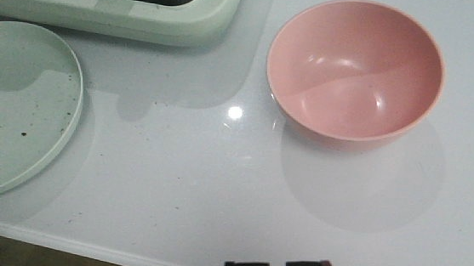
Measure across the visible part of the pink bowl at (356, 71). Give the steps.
Real size ≈ 13.5 cm
Edge pixels: (267, 61), (442, 79)
Apparent size = √((442 - 267)² + (79 - 61)²) = 176 px
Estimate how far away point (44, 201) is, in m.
0.344
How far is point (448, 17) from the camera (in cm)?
41.5
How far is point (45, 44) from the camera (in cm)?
40.1
